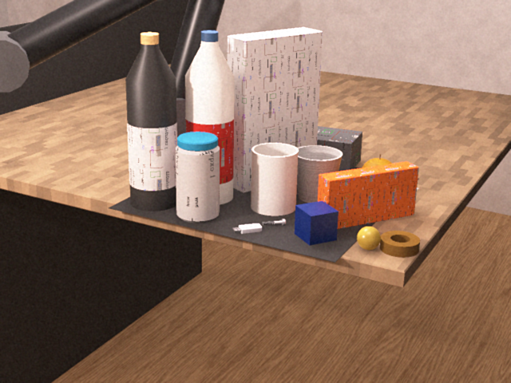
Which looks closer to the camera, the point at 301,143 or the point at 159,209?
the point at 159,209

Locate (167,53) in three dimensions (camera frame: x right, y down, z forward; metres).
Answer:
(-0.295, -0.460, 2.599)

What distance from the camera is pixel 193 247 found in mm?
2999

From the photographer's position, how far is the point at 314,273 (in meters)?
3.10

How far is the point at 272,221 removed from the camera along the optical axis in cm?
137.2

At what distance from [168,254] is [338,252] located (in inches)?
65.20

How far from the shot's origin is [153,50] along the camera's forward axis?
1.33 meters

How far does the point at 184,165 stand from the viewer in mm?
1321

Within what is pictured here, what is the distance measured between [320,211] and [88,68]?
120.8 cm

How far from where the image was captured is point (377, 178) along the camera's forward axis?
1.35 meters

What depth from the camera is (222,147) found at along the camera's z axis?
140.5 cm

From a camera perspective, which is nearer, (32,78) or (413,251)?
(413,251)

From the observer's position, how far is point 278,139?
4.971 feet

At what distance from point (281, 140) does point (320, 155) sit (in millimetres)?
84

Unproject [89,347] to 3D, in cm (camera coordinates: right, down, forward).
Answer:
(-53.8, 50.4, 251.5)

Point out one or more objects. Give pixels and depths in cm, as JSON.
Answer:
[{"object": "box", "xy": [273, 92], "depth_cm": 147.3}, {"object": "bottle", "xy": [152, 128], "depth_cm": 135.0}]

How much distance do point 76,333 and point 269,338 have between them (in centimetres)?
64.3

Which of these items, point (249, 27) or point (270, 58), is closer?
point (270, 58)
